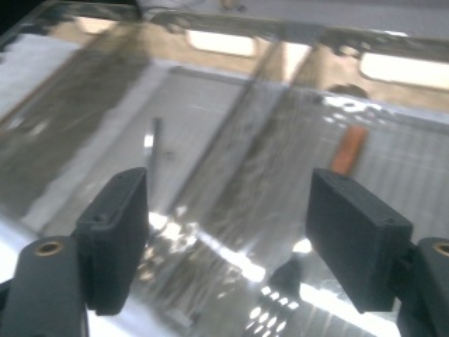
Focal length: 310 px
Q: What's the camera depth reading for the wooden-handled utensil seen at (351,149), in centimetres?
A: 26.6 centimetres
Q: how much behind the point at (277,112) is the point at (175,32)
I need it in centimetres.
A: 12.1 centimetres
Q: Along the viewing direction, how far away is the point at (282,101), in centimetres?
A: 22.8 centimetres
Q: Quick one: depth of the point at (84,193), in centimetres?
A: 29.6 centimetres
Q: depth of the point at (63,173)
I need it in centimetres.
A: 31.6 centimetres
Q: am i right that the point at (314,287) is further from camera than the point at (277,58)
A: no
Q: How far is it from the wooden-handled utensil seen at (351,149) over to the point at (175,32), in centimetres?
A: 22.8 centimetres
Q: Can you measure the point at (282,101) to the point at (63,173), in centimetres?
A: 23.9 centimetres
